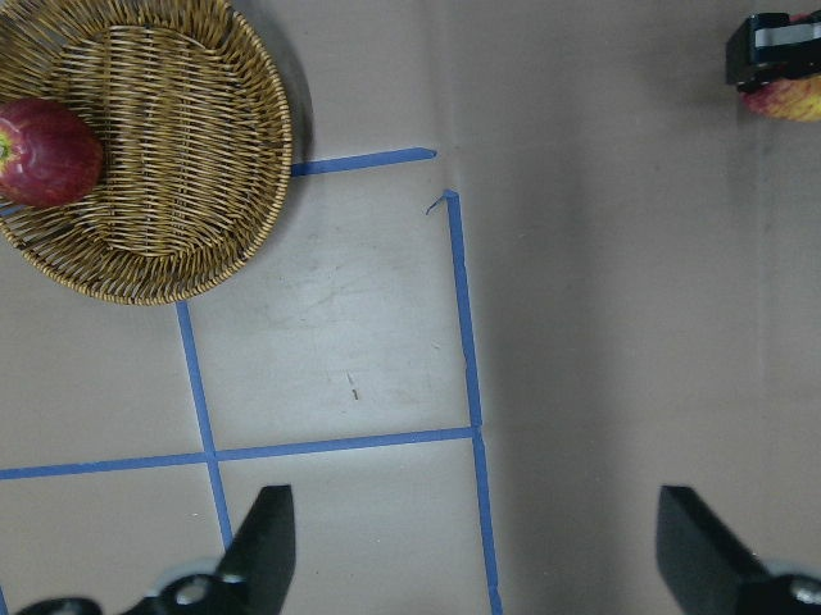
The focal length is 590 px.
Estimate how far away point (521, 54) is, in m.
0.446
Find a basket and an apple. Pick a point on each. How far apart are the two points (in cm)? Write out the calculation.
Basket: at (175, 82), depth ≈ 44.9 cm
Apple: at (49, 147), depth ≈ 40.3 cm
Difference across the image ≈ 9.1 cm
Depth difference = 44.9 - 40.3 = 4.6 cm
Total distance = √(difference across the image² + depth difference²) = √(9.1² + 4.6²) = 10.2 cm
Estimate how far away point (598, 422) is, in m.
0.494
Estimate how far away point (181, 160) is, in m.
0.462
